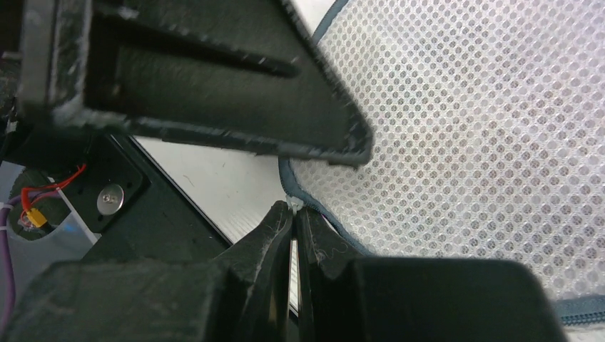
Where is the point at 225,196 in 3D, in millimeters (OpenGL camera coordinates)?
(-65, -23, -271)

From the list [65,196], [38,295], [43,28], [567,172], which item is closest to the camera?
[38,295]

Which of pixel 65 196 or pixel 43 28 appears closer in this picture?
pixel 43 28

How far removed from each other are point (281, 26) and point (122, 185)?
0.864 feet

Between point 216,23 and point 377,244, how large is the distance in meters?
0.220

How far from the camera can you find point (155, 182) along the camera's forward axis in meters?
0.292

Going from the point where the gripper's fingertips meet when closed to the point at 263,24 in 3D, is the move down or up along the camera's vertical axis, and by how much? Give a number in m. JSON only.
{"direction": "up", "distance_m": 0.063}

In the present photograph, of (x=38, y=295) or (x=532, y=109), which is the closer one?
(x=38, y=295)

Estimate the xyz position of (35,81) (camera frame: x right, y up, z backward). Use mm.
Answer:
(-52, 18, -60)

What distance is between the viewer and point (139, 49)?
0.076 meters

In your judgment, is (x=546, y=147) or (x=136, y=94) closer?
(x=136, y=94)

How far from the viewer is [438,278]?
0.032 m

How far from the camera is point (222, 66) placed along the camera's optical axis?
88mm

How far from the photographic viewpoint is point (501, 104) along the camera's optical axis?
0.778 ft

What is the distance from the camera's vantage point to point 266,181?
0.266 m

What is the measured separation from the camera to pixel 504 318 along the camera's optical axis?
0.030 meters

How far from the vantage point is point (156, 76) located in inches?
3.09

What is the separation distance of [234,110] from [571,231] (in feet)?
0.788

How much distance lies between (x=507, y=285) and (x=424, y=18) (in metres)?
0.291

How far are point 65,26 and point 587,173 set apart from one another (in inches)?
11.06

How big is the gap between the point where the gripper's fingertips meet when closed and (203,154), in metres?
0.169

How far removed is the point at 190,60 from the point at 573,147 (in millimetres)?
255

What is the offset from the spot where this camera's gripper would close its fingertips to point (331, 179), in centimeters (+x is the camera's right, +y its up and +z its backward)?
(3.0, 1.0, -12.2)

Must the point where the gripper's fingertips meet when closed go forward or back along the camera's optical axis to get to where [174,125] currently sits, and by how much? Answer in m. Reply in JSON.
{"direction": "back", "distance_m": 0.067}

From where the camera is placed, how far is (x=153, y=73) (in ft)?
0.256

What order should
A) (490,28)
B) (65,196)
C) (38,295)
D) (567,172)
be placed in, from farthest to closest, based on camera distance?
(65,196) → (490,28) → (567,172) → (38,295)

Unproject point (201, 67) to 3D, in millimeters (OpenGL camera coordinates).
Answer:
(-27, 28, -85)
